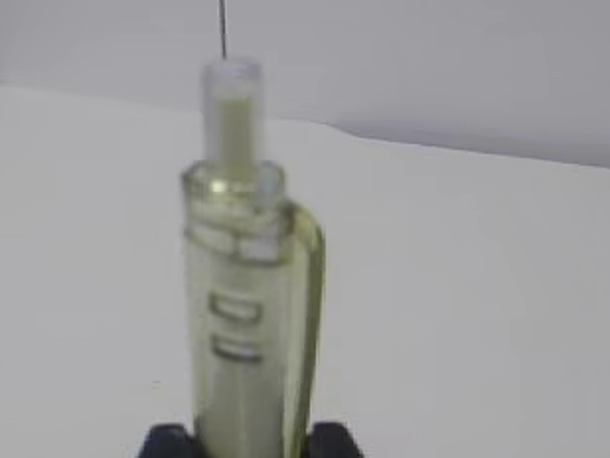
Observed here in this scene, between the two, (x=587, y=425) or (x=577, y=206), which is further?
(x=577, y=206)

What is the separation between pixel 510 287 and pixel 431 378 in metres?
0.120

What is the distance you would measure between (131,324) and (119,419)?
0.097 m

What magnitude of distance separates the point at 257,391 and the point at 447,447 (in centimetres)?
40.5

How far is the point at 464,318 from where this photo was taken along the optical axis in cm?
60.2

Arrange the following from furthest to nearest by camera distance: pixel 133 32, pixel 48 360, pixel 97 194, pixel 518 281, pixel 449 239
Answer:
pixel 133 32 > pixel 97 194 > pixel 449 239 > pixel 518 281 > pixel 48 360

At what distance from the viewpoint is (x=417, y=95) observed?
0.864 m

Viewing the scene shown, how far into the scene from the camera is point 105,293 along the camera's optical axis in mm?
636

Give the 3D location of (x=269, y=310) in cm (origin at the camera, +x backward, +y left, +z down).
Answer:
(-10.1, 0.4, 0.9)

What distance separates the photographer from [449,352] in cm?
56.9

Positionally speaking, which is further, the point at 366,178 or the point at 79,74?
the point at 79,74

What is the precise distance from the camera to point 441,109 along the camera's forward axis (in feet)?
2.825

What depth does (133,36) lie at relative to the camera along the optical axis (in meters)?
0.956

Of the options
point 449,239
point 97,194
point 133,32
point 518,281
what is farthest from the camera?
point 133,32

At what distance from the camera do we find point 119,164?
2.755 feet

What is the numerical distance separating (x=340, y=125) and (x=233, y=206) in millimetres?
817

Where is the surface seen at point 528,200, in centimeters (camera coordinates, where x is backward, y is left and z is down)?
(-75.4, -17.0, -2.2)

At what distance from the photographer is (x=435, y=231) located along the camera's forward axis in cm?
70.9

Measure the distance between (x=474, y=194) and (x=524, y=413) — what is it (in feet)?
0.925

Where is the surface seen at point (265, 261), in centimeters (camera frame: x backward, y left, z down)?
(-9.9, 0.4, 0.3)

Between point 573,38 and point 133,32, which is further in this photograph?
point 133,32

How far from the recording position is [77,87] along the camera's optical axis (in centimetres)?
101.2

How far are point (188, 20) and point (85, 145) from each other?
155 mm
